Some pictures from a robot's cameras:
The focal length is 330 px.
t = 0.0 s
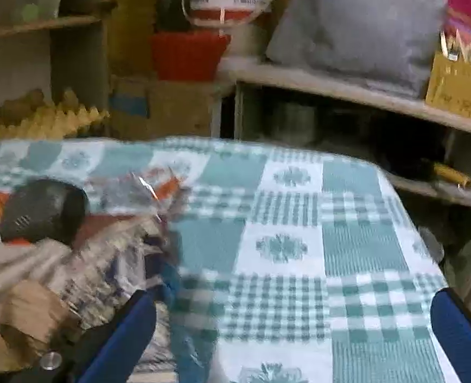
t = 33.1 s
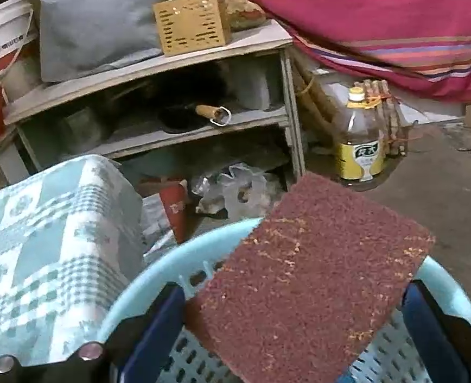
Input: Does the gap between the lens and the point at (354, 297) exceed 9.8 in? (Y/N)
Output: N
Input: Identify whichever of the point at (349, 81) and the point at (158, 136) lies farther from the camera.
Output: point at (349, 81)
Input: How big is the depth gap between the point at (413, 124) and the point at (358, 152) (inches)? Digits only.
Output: 12.1
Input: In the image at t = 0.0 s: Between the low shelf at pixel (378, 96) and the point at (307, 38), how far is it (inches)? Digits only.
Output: 12.4
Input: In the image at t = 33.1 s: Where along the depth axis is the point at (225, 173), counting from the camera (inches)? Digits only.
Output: 39.0
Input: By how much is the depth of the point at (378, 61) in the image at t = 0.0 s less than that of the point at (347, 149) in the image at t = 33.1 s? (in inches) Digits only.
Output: 10.0
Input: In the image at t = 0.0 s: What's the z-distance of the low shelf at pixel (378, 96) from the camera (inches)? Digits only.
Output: 27.1
